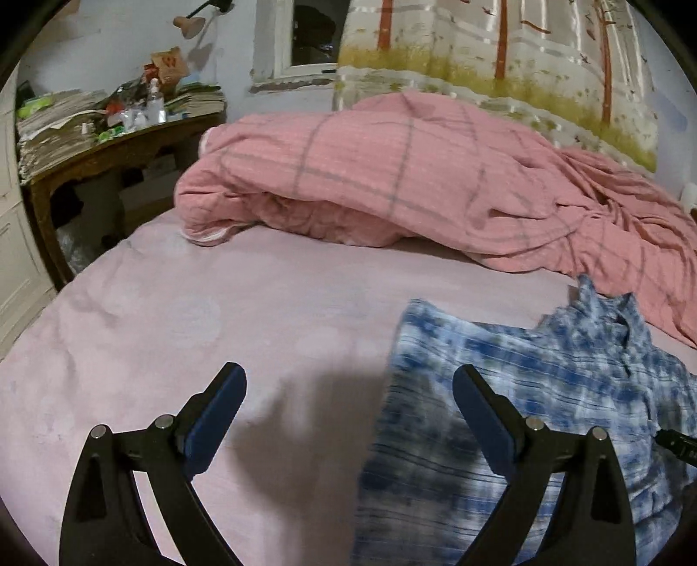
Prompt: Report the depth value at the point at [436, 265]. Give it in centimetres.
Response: Looks like 34 centimetres.

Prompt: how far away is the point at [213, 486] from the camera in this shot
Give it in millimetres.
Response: 125 millimetres.

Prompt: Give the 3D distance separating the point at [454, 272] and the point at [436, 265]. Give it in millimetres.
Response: It's about 26 millimetres.

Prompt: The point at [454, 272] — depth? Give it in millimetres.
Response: About 333 millimetres from the camera.

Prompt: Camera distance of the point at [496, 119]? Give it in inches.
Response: Somewhere near 16 inches.

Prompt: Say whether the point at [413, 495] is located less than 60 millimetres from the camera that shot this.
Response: No.

